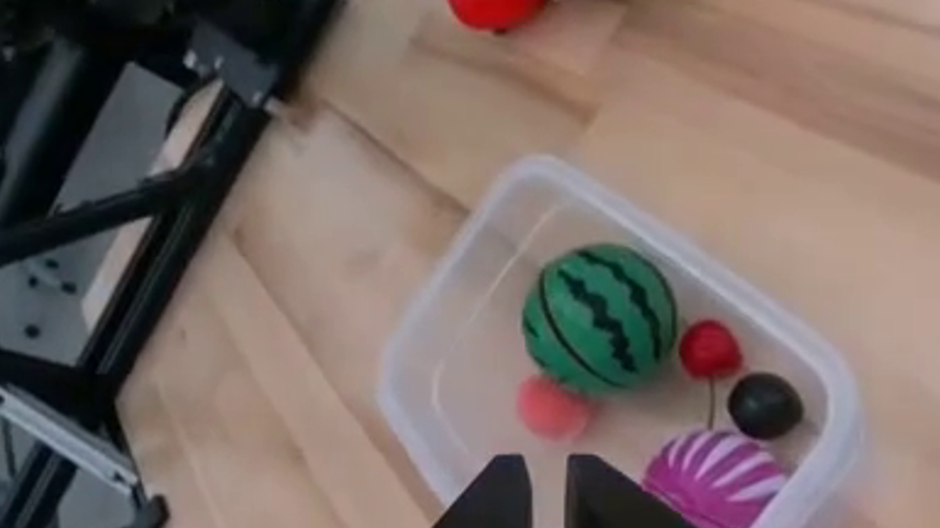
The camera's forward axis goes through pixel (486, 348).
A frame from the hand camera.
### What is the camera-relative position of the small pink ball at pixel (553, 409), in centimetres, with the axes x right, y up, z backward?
(2.9, -2.5, -33.9)

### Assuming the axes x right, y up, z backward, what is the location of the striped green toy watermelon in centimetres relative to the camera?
(4.3, 1.0, -29.3)

